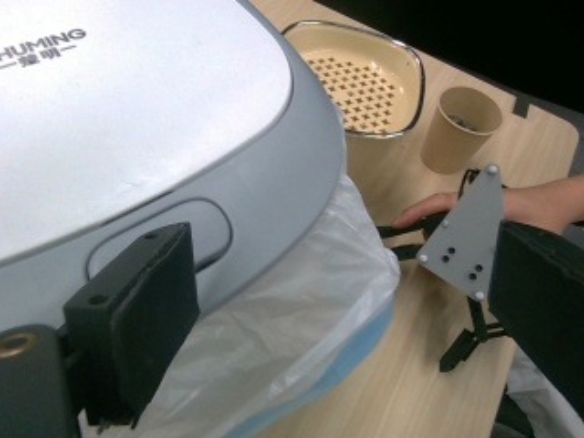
what depth is the spot at (325,243) at
Around 141 mm.
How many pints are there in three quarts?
There are six pints in three quarts.
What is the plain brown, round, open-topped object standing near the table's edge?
A paper cup.
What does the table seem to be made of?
The table seems to be made of light wood or a wood-look laminate.
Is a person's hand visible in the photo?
Yes, on the right side.
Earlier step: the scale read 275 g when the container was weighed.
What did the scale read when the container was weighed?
275 g
